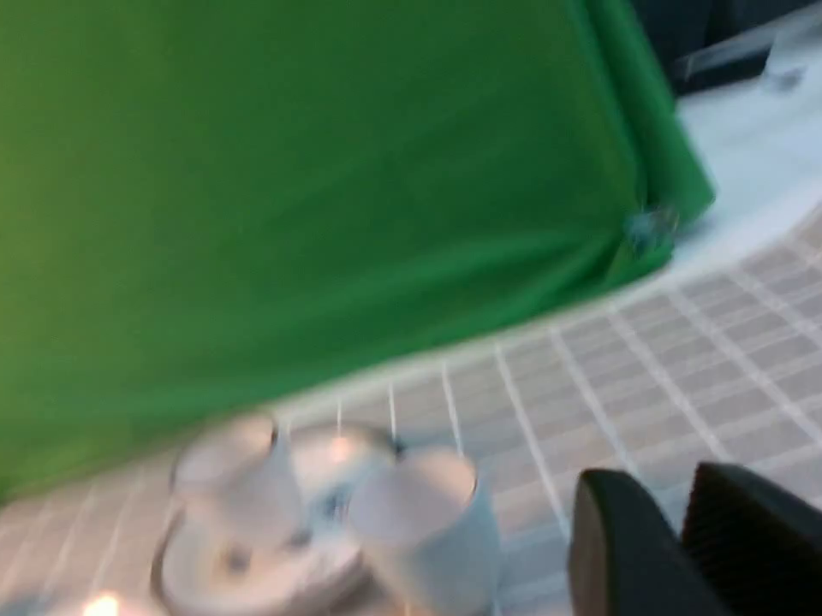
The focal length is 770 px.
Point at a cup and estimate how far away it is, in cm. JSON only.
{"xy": [422, 520], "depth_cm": 35.4}
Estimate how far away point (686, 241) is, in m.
0.649
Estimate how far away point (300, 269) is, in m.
0.610
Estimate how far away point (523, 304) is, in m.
0.632
